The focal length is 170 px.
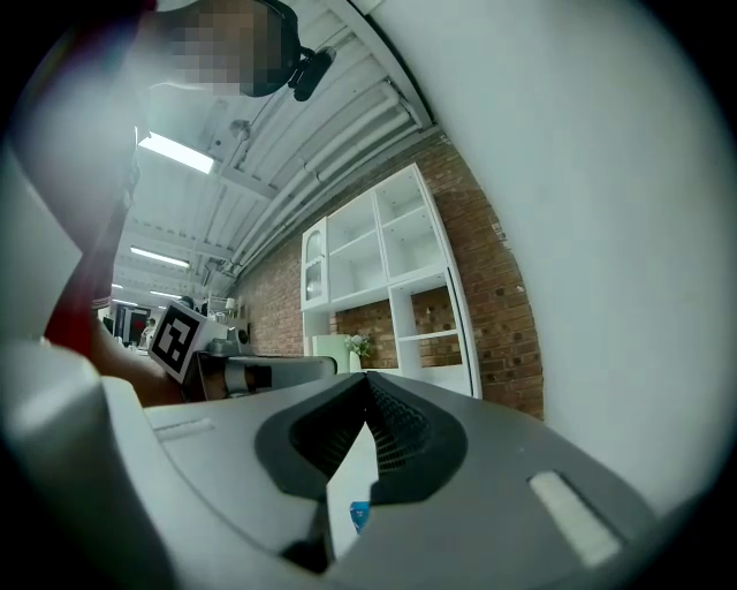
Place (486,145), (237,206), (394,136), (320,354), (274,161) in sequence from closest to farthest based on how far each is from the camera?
(486,145) → (320,354) → (394,136) → (274,161) → (237,206)

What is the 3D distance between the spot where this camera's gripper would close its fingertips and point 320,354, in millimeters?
1001

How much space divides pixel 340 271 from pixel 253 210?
2.041m

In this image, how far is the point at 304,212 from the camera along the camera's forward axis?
77.87 inches

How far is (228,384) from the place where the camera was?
12.0 centimetres

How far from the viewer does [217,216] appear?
80.25 inches

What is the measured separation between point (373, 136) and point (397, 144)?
28.1 centimetres

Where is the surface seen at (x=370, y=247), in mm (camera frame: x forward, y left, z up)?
(1082, -5, 277)

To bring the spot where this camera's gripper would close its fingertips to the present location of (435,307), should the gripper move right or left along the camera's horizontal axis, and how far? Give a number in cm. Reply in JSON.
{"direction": "right", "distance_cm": 38.8}

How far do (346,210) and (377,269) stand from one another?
0.467 m

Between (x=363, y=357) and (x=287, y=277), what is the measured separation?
144.2 centimetres

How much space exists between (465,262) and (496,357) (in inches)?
21.00

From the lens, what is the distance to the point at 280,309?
203.0cm

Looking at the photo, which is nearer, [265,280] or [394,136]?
[394,136]

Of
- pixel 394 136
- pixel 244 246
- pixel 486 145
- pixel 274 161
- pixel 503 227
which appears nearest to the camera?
pixel 486 145

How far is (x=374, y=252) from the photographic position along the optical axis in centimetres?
115.6

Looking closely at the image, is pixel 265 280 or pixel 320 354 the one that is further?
pixel 265 280

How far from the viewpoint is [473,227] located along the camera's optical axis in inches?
35.19

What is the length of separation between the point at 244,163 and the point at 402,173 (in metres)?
1.825

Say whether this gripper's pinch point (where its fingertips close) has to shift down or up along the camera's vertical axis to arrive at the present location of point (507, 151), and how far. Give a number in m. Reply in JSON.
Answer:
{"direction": "up", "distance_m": 0.498}

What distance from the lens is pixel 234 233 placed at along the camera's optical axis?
2.501 m

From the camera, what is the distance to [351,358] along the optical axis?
1085 millimetres

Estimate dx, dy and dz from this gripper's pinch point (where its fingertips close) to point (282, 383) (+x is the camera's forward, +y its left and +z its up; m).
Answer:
(0.029, 0.070, -0.029)

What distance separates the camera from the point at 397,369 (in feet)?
3.221

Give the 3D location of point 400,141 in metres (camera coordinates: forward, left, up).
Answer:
(1.241, -0.269, 1.312)

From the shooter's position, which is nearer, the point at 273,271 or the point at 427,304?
the point at 427,304

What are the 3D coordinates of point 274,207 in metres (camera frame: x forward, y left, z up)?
(1.727, 1.072, 0.939)
